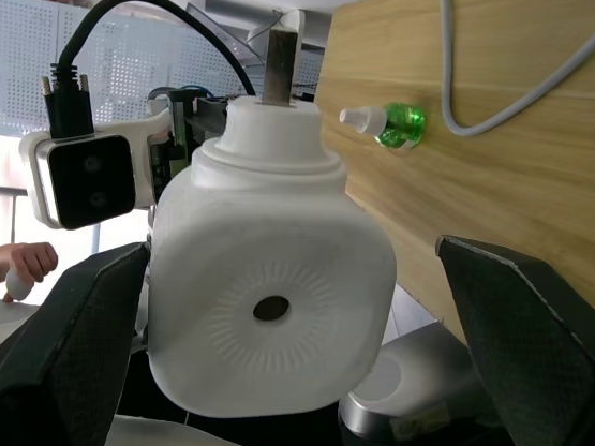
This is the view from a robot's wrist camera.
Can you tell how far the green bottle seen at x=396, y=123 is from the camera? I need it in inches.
roughly 15.2 inches
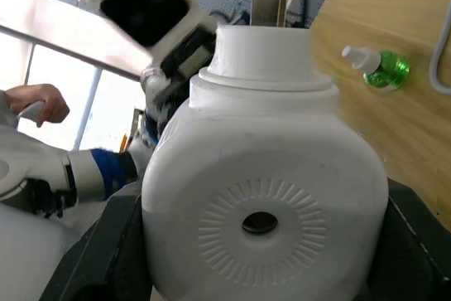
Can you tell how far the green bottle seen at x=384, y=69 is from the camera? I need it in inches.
roughly 14.2 inches
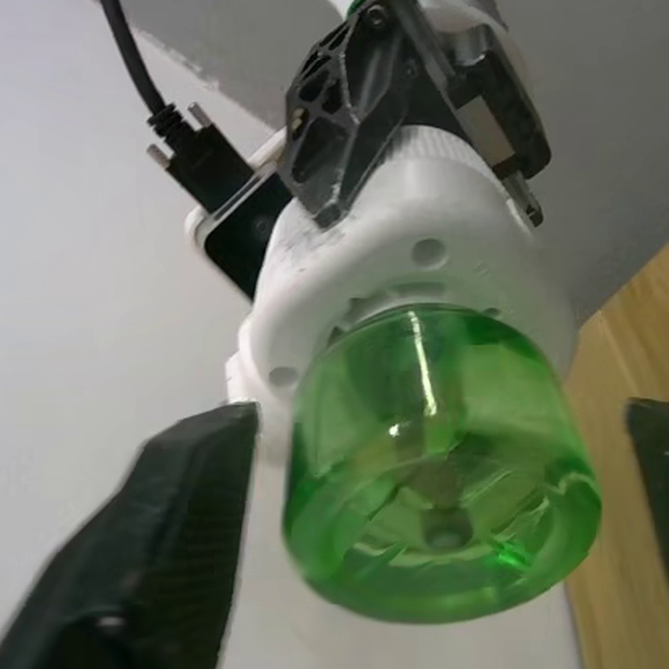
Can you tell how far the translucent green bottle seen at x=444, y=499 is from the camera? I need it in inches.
roughly 3.7 inches
